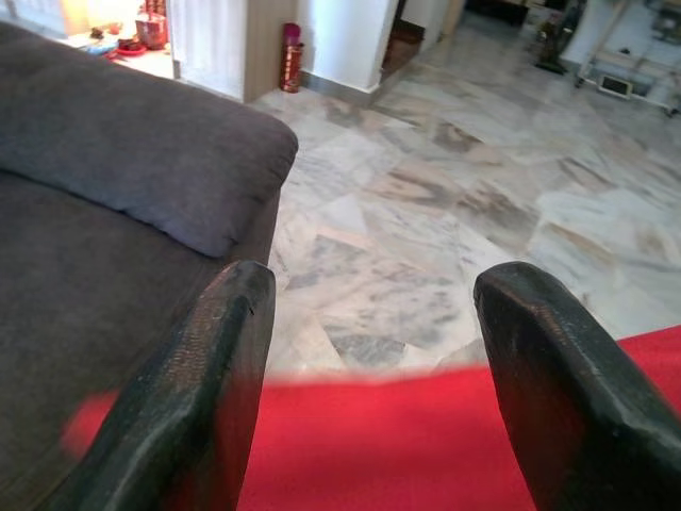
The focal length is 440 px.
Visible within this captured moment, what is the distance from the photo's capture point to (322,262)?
123.9 cm

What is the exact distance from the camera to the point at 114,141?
23.85 inches

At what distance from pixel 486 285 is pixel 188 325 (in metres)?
0.06

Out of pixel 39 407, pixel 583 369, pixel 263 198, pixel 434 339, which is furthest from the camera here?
pixel 434 339

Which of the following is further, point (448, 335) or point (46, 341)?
point (448, 335)

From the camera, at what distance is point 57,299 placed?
0.50m

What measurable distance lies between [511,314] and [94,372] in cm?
51.6

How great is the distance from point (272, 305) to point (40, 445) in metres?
0.46

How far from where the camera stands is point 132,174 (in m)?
0.60

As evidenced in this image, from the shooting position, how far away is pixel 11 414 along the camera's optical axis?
414 mm

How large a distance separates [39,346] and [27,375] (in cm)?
3.3

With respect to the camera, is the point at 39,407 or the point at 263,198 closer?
the point at 39,407

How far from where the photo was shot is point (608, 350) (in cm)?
6.3

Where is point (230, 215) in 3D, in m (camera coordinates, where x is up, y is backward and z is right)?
(0.054, -0.603, -0.159)

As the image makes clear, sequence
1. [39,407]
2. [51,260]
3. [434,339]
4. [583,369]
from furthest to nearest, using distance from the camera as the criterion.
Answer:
[434,339] → [51,260] → [39,407] → [583,369]

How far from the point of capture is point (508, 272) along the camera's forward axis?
0.296ft

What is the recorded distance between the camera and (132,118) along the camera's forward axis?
620 mm

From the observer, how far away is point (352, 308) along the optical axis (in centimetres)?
112.6

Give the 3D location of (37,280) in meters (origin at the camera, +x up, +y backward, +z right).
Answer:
(-0.032, -0.509, -0.364)

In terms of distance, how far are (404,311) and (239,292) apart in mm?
1102

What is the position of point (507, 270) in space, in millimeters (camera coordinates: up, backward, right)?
(-4, -91, 34)

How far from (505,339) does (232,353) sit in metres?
0.05

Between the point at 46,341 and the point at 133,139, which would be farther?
the point at 133,139
